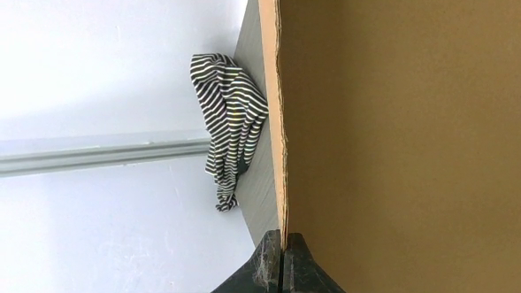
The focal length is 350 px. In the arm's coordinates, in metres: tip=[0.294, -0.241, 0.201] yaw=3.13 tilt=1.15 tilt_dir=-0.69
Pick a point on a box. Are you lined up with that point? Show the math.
Box: pixel (417, 92)
Going straight down, the gripper lands at: (468, 196)
Gap right in the picture ≈ -0.020 m
Gap up in the picture ≈ 0.062 m
Picture right, in the arm's axes = (cos(yaw), sin(yaw)) = (cos(3.13), sin(3.13)) = (-1.000, 0.012)
Picture up, in the arm's axes = (-sin(yaw), cos(yaw)) = (-0.012, -1.000)
Move = gap right * picture right + gap up * picture up = -0.020 * (-1.000, 0.012) + 0.062 * (-0.012, -1.000) = (0.019, -0.062) m
New position = tip + move = (0.294, -0.241) + (0.019, -0.062) = (0.313, -0.303) m
Distance to move = sqrt(0.019^2 + (-0.062)^2) = 0.065 m
Lined up (within 0.02 m)? 0.065 >= 0.02, so no
